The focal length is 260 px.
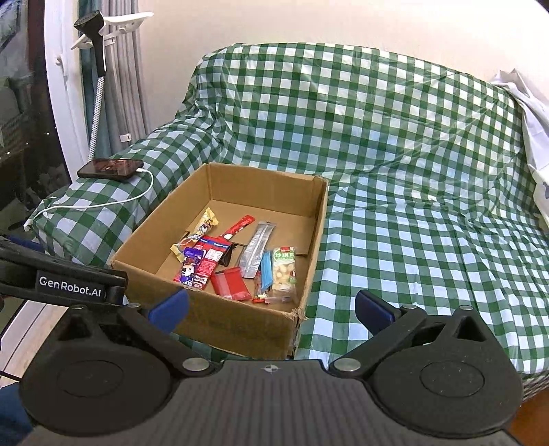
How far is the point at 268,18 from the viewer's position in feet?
2.266

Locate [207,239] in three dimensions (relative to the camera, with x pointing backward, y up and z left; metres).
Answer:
(-0.475, -0.020, 0.123)

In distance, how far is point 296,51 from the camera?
66.7cm

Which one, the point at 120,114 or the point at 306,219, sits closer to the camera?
the point at 306,219

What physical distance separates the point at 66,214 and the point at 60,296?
0.378 m

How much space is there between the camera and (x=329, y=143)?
0.757 metres

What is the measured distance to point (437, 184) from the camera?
0.701 meters

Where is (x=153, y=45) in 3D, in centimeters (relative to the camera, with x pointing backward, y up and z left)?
(-83.8, 81.9, 53.1)

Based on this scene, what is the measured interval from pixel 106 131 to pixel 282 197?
2.572 ft

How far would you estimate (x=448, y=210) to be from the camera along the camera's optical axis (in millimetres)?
636

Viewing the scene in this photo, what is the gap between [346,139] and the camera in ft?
2.424

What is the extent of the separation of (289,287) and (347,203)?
36.7cm

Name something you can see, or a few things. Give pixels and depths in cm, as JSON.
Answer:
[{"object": "red flat packet", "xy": [230, 285], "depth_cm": 40.2}, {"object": "open cardboard box", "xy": [237, 326], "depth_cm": 30.5}, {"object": "black phone", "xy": [110, 169], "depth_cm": 46.0}, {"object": "sofa seat", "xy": [429, 247], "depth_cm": 53.5}, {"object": "silver bar", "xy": [256, 249], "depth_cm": 47.6}]

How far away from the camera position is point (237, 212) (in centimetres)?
58.3

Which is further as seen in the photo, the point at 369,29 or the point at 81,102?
the point at 81,102

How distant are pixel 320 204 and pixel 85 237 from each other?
45.3 cm

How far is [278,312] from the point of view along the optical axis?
0.269m

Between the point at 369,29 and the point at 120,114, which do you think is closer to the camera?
the point at 369,29
